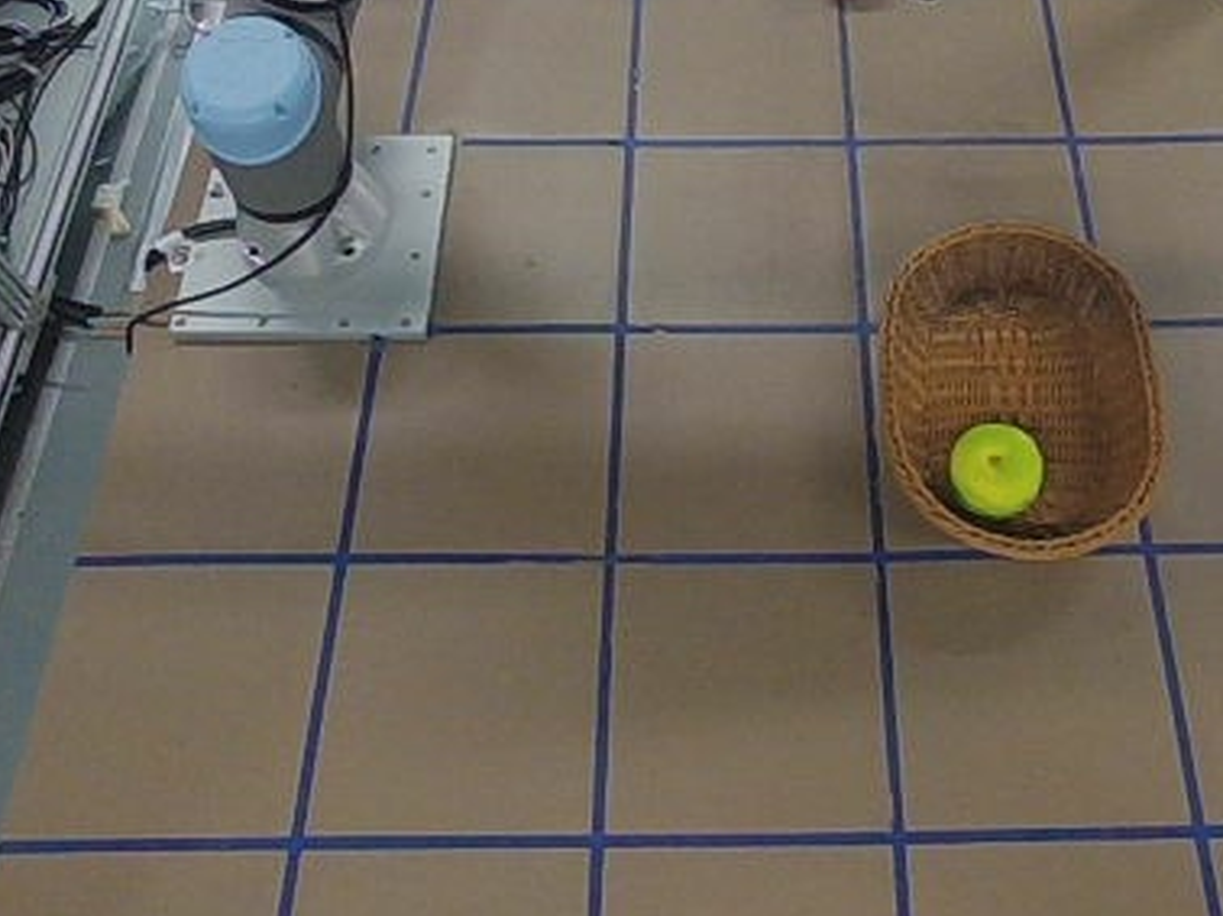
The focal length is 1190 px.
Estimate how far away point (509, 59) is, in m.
1.36
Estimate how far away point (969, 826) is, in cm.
95.1
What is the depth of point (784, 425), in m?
1.13
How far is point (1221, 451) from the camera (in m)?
1.11
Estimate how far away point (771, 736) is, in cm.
98.4
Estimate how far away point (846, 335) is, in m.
1.18
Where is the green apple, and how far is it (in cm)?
(998, 470), 101.0 cm
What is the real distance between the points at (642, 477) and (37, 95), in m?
1.73
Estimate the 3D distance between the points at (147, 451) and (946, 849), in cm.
79.8
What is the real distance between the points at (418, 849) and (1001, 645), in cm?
50.5
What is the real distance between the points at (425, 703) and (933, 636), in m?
0.43
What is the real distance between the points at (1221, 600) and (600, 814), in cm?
55.9
